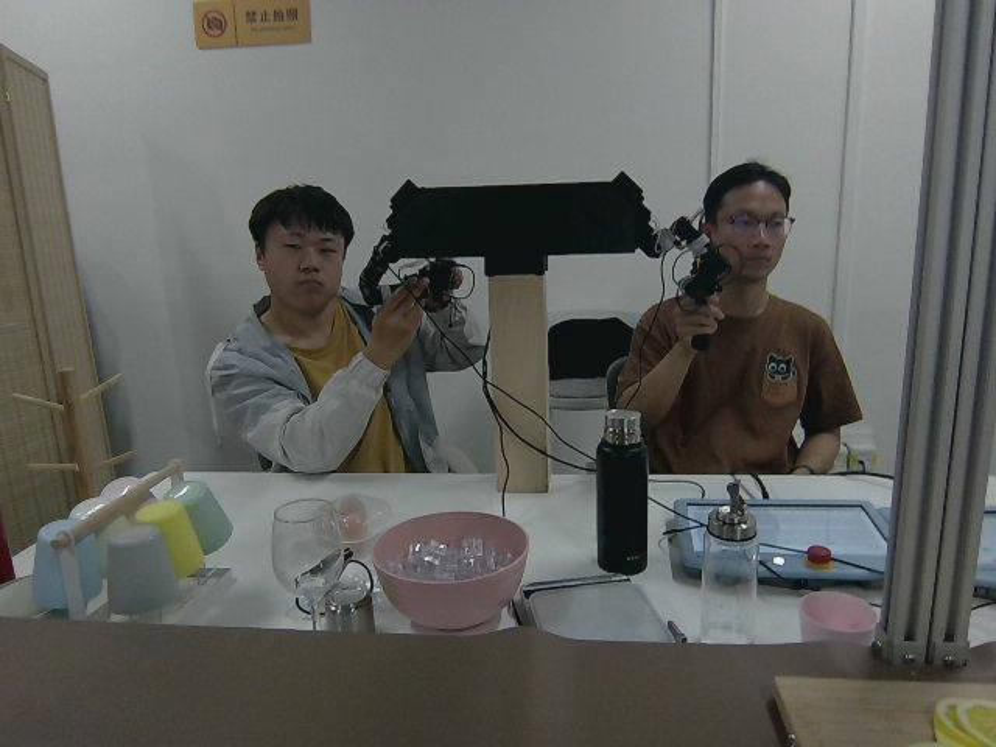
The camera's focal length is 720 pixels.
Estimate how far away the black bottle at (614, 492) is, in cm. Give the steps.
Actual span ~ 6.7 cm
Endpoints: (596, 492), (646, 492)
Span in pixels = 646 - 596 = 50 px
Distance from the camera = focal length * actual span / span in pixels = 720 * 6.7 / 50 = 96.5 cm
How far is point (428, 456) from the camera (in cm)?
156.8
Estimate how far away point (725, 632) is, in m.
0.80
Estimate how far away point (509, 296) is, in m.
1.21
